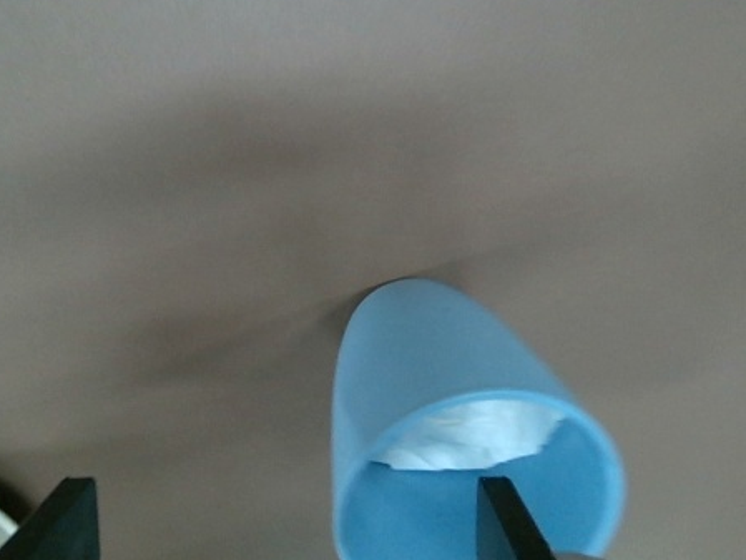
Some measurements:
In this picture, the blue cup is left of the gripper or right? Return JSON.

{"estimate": "right"}

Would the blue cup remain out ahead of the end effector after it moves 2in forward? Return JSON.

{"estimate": false}

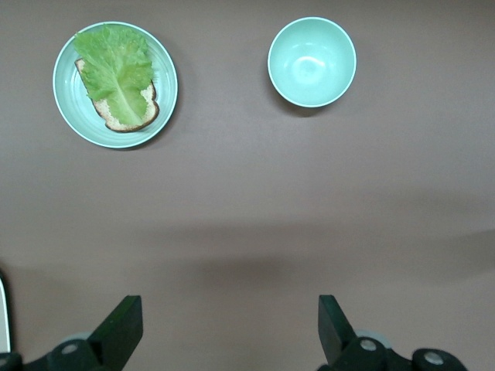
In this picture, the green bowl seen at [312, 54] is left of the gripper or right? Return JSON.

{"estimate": "right"}

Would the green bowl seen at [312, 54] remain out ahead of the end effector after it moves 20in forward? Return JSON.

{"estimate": false}

